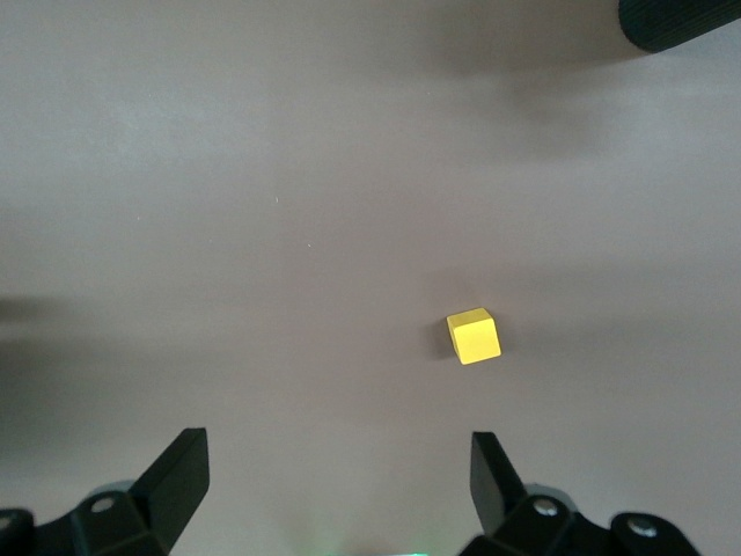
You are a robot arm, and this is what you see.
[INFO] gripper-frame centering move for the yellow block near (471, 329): 12.9 centimetres right, then 4.0 centimetres down
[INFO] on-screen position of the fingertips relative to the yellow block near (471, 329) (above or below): below
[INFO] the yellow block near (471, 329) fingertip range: 38.2 centimetres
